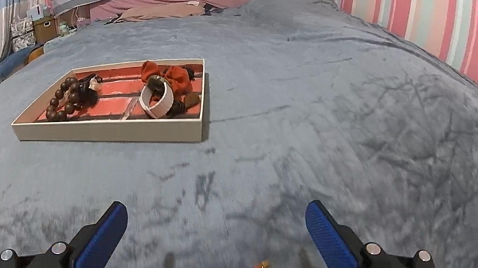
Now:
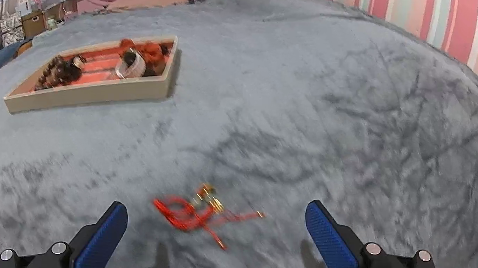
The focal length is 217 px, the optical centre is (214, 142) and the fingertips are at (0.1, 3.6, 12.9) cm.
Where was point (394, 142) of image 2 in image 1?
[429, 193]
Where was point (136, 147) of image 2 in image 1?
[175, 209]
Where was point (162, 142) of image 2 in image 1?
[206, 204]
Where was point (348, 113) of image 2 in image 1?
[389, 162]
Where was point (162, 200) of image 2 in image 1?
out of view
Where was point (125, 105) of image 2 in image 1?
[154, 146]
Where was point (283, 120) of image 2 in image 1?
[329, 172]
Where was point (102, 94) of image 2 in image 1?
[126, 132]
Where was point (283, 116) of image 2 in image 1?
[329, 168]
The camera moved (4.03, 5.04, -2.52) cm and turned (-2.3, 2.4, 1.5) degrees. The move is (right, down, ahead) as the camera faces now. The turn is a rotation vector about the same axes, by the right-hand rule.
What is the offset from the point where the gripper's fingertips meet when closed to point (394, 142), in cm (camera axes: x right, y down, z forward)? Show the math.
Match in image 1: (429, 193)
Lens distortion: too large to triangulate
Depth by eye ~ 20.3 cm
Right of the camera ~ 22.6 cm
Down from the camera ~ 0.0 cm
Offset = (right, down, depth) - fingertips = (22.6, 0.0, 20.3) - (0.1, 3.6, 12.9) = (22.5, -3.6, 7.4) cm
Is that point where the fingertips would close? no
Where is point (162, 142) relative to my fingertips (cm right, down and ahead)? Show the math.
Match in image 1: (206, 204)
Lens distortion: small
Corrected for the turn = (206, 204) rotated by (2.3, -2.4, -1.5) degrees = (199, 195)
Disparity in y = 195 - 142 = 53 px
Pixels from centre = 195 - 142 = 53 px
Depth = (focal length * move down - pixels from centre * move ahead) / disparity = (217 * 5.04 - 53 * (-2.52)) / 53 = (1093.68 - (-133.56)) / 53 = 1227.24 / 53 = 23.2 cm
Right of the camera ~ -5.7 cm
Down from the camera ~ -0.1 cm
Offset = (right, down, depth) - fingertips = (-5.7, -0.1, 23.2) - (0.1, 3.6, 12.9) = (-5.8, -3.7, 10.3) cm
Is that point where the fingertips would close? no
